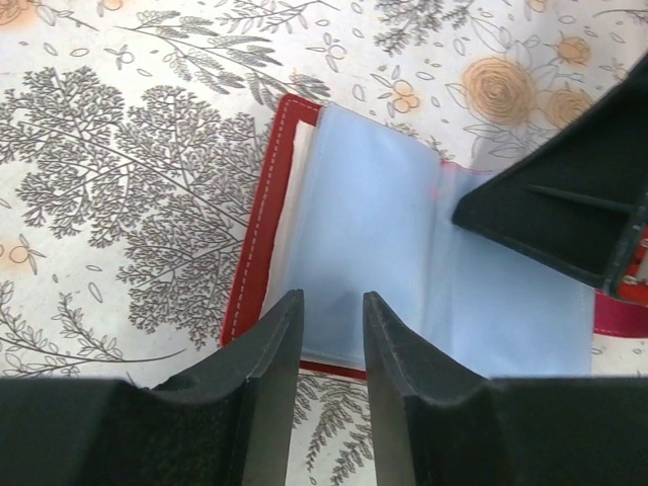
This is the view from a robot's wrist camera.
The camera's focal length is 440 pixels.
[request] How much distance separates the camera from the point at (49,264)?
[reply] 17.3cm
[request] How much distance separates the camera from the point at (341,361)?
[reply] 16.7cm
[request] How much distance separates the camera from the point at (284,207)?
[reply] 17.5cm
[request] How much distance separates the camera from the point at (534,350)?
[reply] 18.1cm
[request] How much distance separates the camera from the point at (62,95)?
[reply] 19.2cm
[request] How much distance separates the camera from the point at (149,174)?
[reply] 18.7cm
